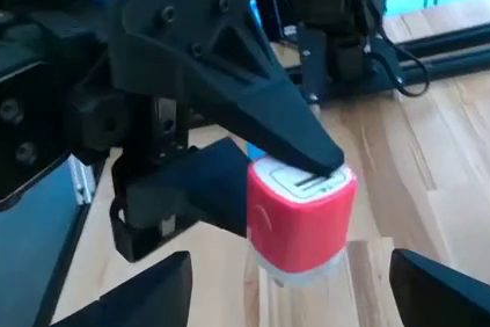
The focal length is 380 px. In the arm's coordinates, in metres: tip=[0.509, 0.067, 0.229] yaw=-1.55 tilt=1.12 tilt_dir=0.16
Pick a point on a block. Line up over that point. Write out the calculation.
Block: pixel (299, 211)
Spot straight below the gripper: (305, 278)
Gap right in the picture ≈ 0.003 m
Gap up in the picture ≈ 0.010 m
Picture right, in the arm's axes = (cos(yaw), sin(yaw)) = (cos(-1.55), sin(-1.55)) = (0.021, -1.000)
Picture up, in the arm's axes = (-sin(yaw), cos(yaw)) = (1.000, 0.021)
Move = gap right × picture right + gap up × picture up = 0.003 × (0.021, -1.000) + 0.010 × (1.000, 0.021) = (0.010, -0.003) m
New position = tip + move = (0.509, 0.067) + (0.010, -0.003) = (0.519, 0.064) m
Distance to move = √(0.010² + (-0.003)²) = 0.010 m
Lined up before moving (within 0.02 m)? 0.010 < 0.02, so yes
